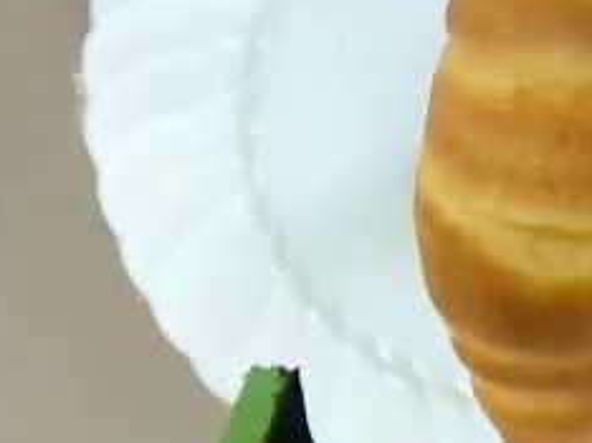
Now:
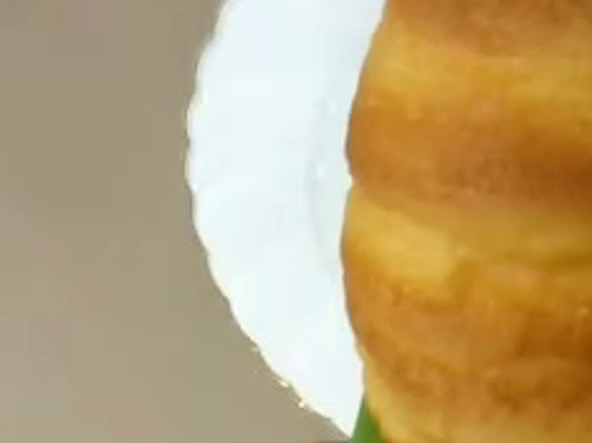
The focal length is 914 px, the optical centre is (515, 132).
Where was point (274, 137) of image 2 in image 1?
[190, 81]
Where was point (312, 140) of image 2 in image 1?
[238, 81]
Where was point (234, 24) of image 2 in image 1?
out of view
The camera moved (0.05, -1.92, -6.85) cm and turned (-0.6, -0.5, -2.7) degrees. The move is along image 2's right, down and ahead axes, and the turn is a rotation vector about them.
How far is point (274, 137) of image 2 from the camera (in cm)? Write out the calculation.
Match in image 1: (190, 81)
Lens distortion: too large to triangulate
Depth ≈ 27.3 cm
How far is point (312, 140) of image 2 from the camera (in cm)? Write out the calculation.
Match in image 1: (238, 81)
Lens distortion: too large to triangulate
Depth ≈ 27.3 cm
